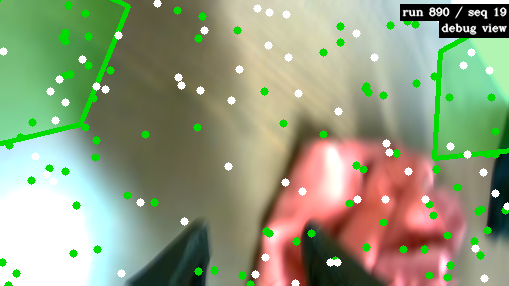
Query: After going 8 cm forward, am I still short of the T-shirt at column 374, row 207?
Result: Yes.
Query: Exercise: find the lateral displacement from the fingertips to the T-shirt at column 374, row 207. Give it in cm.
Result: Right by 10.6 cm.
